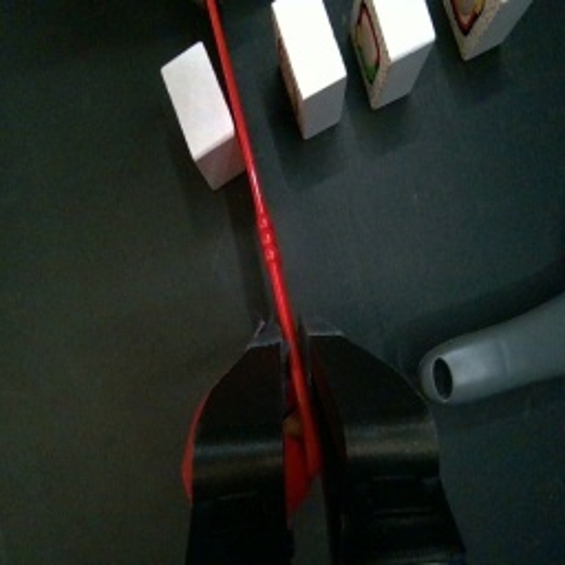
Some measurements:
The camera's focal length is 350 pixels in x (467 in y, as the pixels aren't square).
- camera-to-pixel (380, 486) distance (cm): 7.2
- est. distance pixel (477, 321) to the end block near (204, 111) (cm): 14.8
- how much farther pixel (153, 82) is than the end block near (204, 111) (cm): 4.7
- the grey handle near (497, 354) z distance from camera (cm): 14.7
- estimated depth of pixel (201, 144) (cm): 14.2
